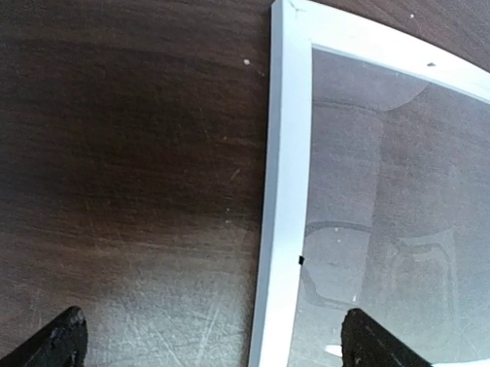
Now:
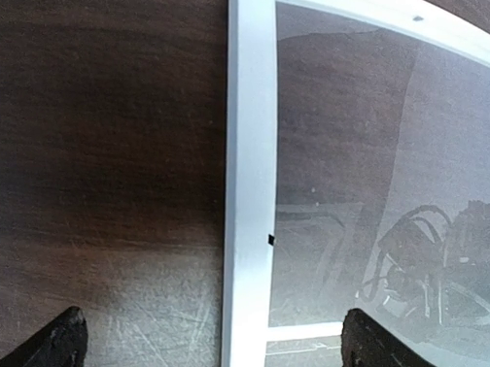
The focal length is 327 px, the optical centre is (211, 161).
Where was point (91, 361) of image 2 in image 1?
[108, 357]
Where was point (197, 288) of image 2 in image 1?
[209, 289]
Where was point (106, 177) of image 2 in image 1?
[129, 185]
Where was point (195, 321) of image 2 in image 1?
[206, 320]
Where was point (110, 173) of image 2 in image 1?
[133, 181]
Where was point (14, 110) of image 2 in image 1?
[44, 120]
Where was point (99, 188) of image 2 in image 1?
[123, 195]
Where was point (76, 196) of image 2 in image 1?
[101, 202]
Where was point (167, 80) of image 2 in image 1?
[187, 98]
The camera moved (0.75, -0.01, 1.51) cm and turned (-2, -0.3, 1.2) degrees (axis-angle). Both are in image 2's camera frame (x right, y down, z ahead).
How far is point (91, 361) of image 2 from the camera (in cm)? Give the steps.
In image 1: (108, 357)
Lens distortion: too large to triangulate
Estimated depth ≈ 13.1 cm
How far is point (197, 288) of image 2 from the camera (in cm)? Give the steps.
In image 1: (209, 289)
Lens distortion: too large to triangulate
Estimated depth ≈ 14.2 cm
